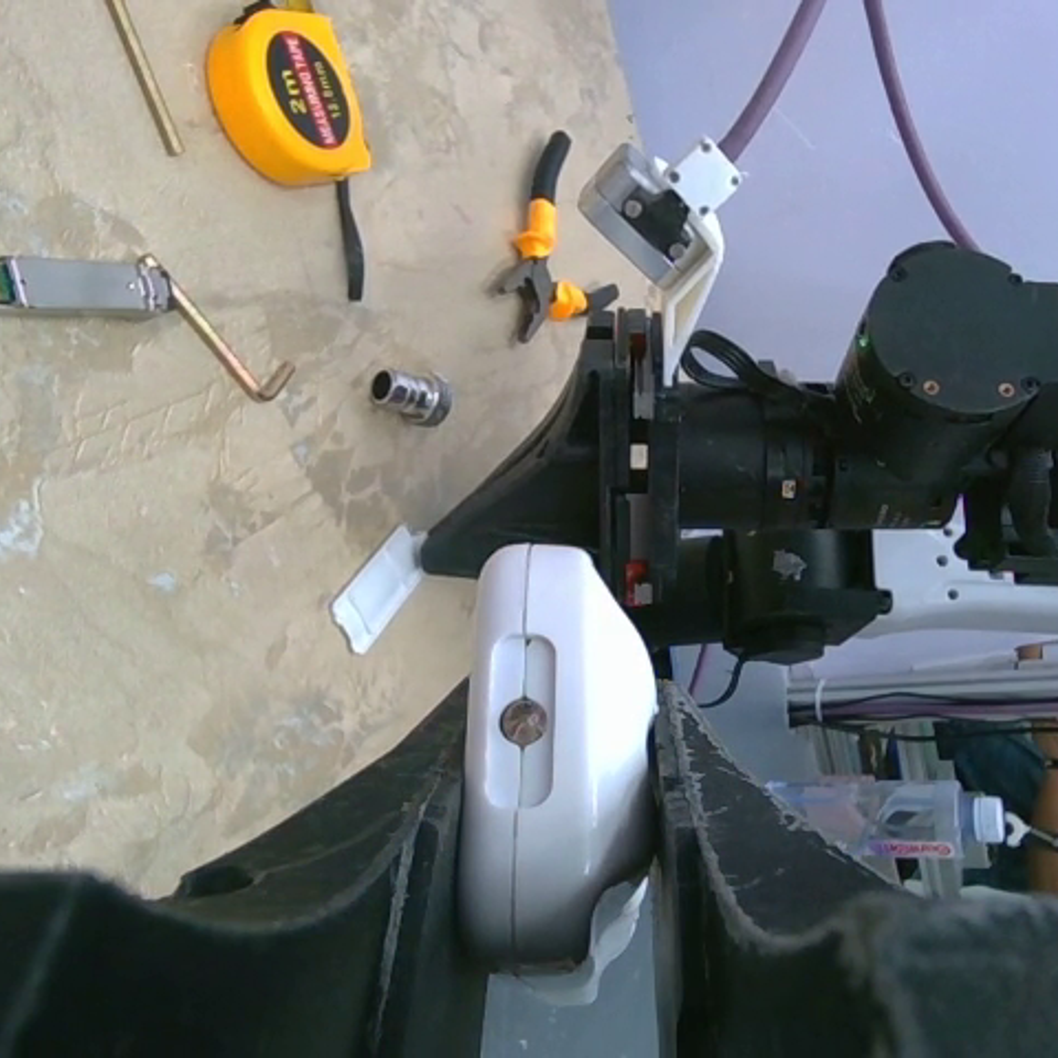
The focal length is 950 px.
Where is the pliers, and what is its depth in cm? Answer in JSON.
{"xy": [541, 232], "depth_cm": 49.7}
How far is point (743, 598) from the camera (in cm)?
48.2
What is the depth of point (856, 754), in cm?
98.9
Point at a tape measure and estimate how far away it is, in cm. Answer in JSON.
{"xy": [287, 93], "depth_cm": 32.4}
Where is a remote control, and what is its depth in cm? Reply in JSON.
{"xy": [558, 728], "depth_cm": 10.0}
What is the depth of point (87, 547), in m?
0.260
